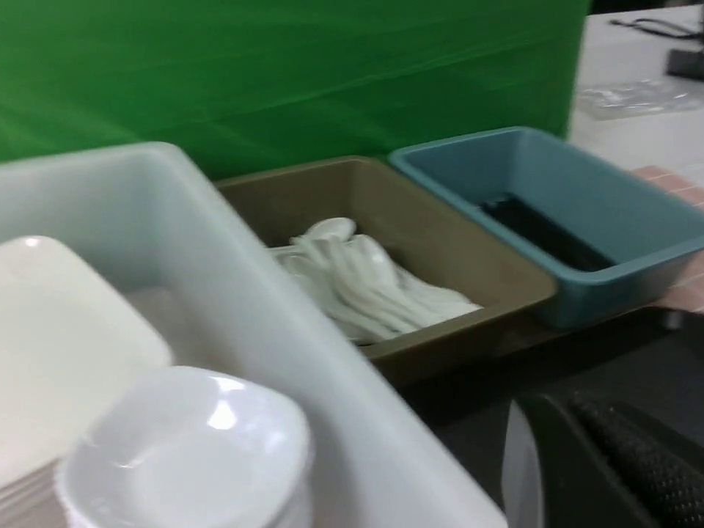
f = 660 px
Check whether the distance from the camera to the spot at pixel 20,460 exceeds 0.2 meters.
yep
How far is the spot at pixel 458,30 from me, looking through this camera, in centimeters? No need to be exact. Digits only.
75
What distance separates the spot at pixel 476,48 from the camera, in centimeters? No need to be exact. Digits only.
78
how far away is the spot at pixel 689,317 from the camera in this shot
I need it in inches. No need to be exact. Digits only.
27
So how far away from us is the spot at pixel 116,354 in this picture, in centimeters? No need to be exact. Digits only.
47
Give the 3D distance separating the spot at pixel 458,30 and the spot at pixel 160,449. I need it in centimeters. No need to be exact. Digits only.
57
